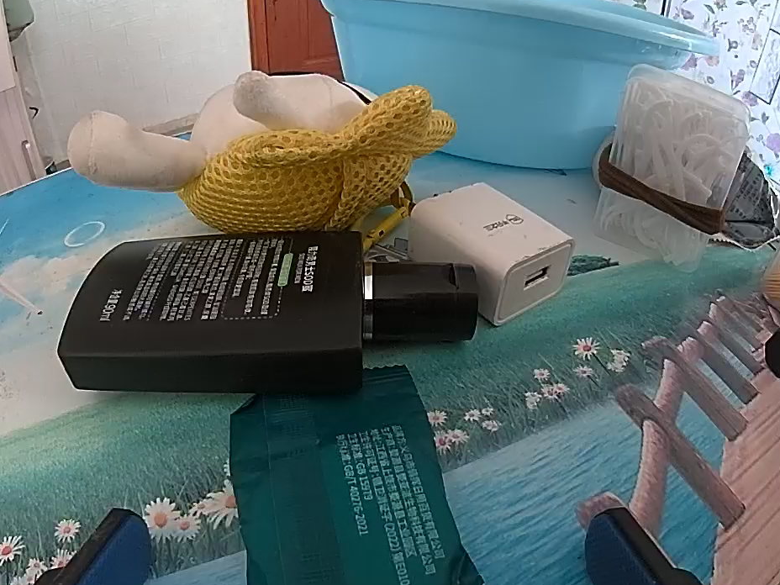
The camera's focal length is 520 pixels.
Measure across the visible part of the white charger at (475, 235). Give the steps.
Actual span: about 5.4 cm
Edge pixels: (429, 197), (550, 296)
Apparent span = sqrt((550 - 429)^2 + (296 - 197)^2) = 156 px
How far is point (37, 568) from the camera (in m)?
0.105
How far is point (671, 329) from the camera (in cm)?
16.5
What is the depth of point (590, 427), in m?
0.136
